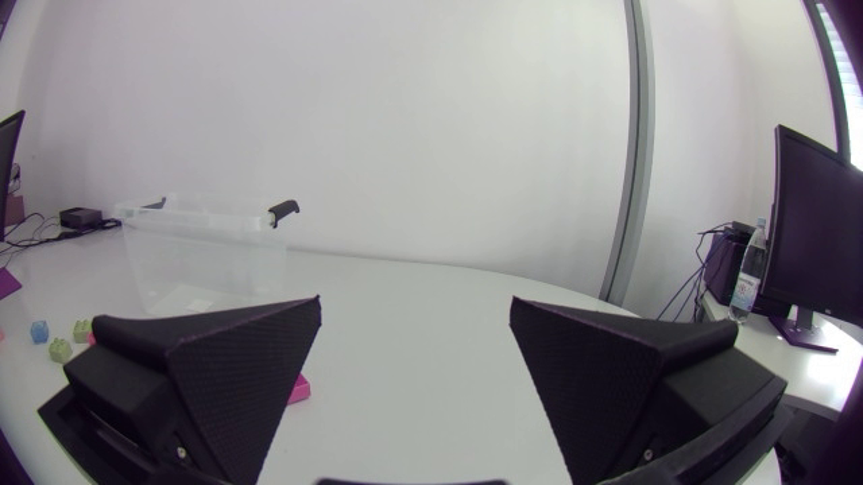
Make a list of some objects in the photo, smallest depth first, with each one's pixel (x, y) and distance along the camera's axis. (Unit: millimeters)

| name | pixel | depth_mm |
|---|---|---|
| pink toy block | [301, 391] | 274 |
| clear plastic storage box | [188, 253] | 320 |

